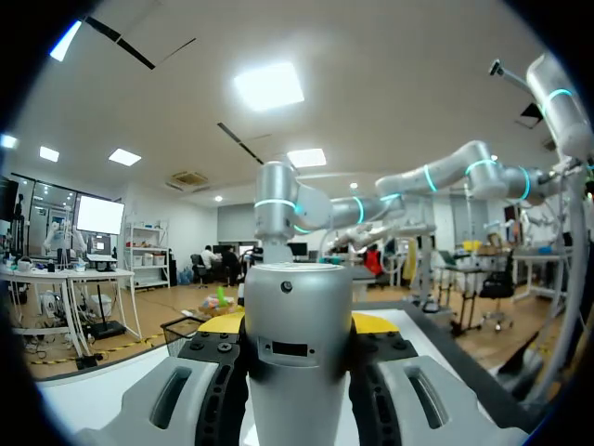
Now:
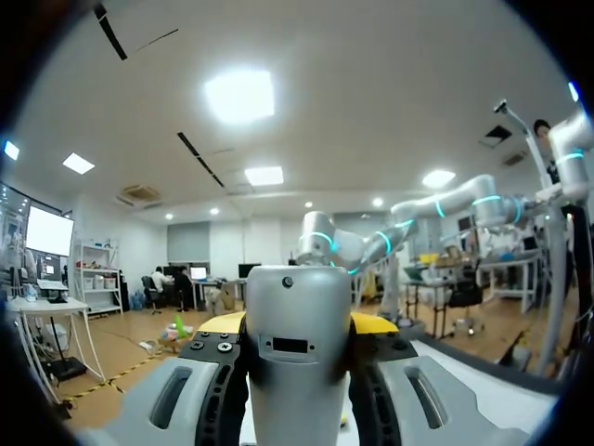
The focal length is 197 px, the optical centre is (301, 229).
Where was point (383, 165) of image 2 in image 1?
[422, 145]
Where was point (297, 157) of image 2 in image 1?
[335, 139]
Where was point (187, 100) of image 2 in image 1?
[220, 95]
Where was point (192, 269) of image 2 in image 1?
[241, 248]
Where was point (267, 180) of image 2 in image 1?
[310, 162]
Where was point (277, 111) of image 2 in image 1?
[305, 96]
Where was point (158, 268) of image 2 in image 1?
[207, 247]
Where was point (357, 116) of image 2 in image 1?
[386, 96]
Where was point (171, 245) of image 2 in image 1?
[221, 226]
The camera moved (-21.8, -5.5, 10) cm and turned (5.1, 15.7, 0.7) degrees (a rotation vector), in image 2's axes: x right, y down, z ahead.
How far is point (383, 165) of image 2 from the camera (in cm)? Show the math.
In image 1: (422, 145)
Lens distortion: too large to triangulate
Depth by eye ≈ 313.9 cm
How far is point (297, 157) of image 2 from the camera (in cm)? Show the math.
In image 1: (335, 139)
Lens distortion: too large to triangulate
Depth by eye ≈ 282.4 cm
